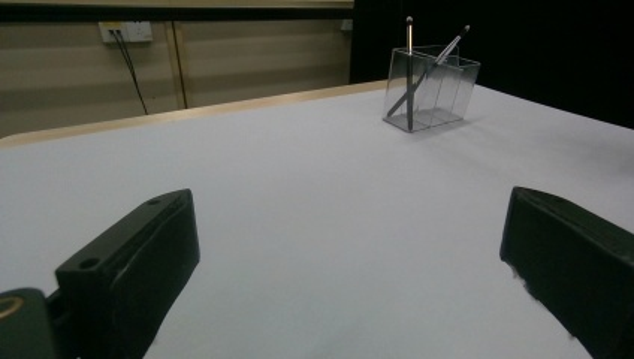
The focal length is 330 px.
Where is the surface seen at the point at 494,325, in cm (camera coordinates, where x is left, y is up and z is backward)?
(-11.0, -9.1, -20.1)

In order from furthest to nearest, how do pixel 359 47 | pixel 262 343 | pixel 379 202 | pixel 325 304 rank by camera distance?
pixel 359 47
pixel 379 202
pixel 325 304
pixel 262 343

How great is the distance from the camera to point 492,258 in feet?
0.82

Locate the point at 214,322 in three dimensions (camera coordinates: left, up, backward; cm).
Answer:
(6.1, -8.5, -19.2)

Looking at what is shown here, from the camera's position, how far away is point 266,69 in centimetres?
165.7

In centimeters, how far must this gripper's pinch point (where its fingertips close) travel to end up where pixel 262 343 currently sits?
11.6

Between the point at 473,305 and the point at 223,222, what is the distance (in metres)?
0.20

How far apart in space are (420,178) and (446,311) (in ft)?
0.55

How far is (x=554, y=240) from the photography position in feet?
0.24

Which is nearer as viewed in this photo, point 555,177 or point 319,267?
point 319,267

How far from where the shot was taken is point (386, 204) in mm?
303

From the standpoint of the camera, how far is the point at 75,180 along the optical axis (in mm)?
306

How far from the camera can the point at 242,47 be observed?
1.54m

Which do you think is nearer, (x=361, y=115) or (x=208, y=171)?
(x=208, y=171)

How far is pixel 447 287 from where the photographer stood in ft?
0.73

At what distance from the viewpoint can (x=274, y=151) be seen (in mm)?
377

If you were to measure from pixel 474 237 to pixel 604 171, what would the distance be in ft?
0.81

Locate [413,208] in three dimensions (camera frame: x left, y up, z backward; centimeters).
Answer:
(-8.9, -2.6, -30.0)

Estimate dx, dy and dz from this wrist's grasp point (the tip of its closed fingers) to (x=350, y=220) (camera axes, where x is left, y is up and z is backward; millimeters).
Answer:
(-19, -28, -167)

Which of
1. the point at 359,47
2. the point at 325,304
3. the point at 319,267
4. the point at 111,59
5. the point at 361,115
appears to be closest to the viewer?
the point at 325,304

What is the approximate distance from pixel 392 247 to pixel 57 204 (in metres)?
0.28

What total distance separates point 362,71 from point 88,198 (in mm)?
1454

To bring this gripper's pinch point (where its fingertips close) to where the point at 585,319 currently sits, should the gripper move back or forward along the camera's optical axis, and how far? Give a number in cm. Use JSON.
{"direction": "back", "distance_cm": 4.6}

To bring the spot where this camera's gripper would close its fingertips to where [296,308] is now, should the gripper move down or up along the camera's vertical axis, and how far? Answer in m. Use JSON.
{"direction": "down", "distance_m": 0.073}

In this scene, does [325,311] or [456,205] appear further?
[456,205]

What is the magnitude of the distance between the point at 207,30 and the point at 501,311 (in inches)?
60.66

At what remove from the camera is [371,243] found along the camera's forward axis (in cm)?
25.8
